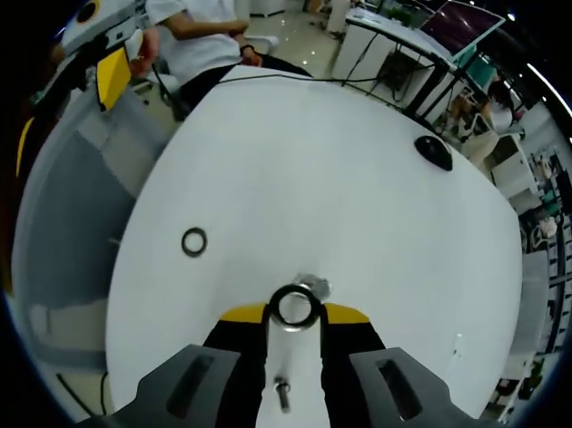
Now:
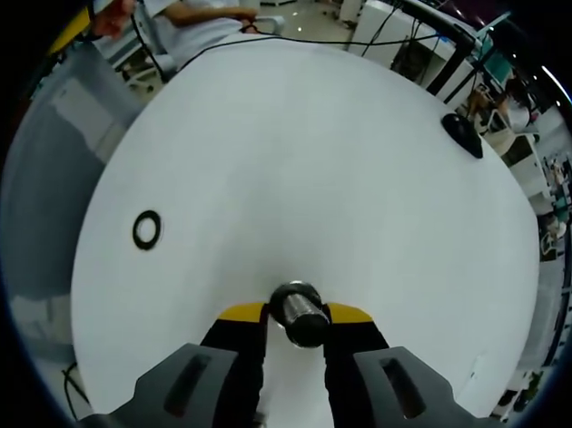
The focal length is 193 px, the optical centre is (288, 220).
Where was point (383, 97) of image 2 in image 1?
[365, 128]
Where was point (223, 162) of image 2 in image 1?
[250, 190]
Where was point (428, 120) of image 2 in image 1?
[403, 143]
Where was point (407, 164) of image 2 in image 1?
[381, 184]
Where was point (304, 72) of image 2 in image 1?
[302, 109]
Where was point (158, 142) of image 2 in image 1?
[192, 171]
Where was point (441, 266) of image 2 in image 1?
[411, 257]
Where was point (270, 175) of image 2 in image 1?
[284, 199]
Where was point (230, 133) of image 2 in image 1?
[252, 167]
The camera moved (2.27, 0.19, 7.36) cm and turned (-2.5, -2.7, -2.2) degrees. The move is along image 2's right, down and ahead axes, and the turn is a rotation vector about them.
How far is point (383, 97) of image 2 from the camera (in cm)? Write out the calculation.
Same point in image 1: (365, 128)
Lens distortion: too large to triangulate
Depth by eye: about 20.2 cm
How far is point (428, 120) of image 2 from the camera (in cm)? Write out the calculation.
Same point in image 1: (403, 143)
Lens distortion: too large to triangulate
Depth by eye: about 20.4 cm
